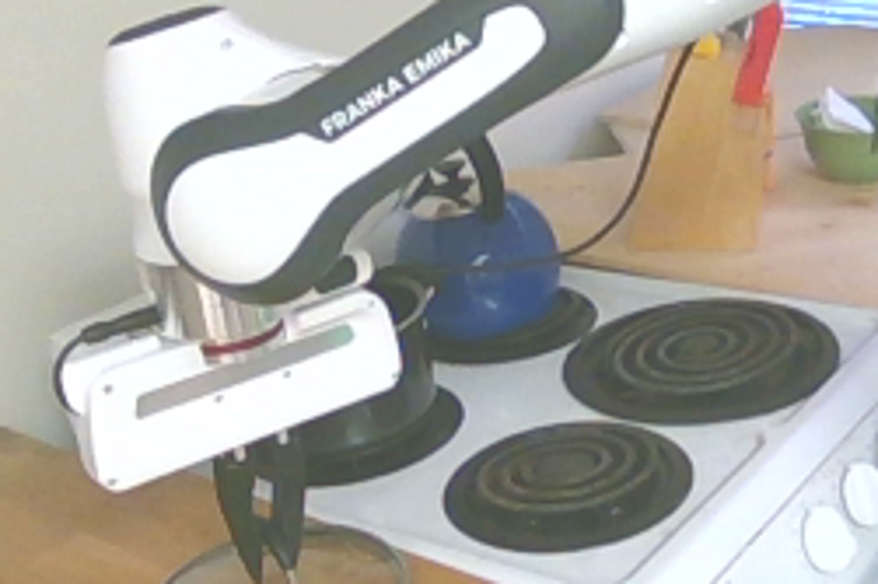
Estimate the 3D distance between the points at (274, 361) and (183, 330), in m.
0.068
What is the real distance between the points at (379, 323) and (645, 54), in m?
0.294
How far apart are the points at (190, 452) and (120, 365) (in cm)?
7.1
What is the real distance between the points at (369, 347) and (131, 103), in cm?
21.5
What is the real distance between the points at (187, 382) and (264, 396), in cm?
4.9
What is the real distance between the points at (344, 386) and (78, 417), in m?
0.160
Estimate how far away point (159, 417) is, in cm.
80.1
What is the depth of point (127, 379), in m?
0.785
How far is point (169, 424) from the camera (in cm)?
80.6
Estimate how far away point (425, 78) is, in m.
0.626
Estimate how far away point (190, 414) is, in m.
0.812
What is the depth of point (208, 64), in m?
0.744
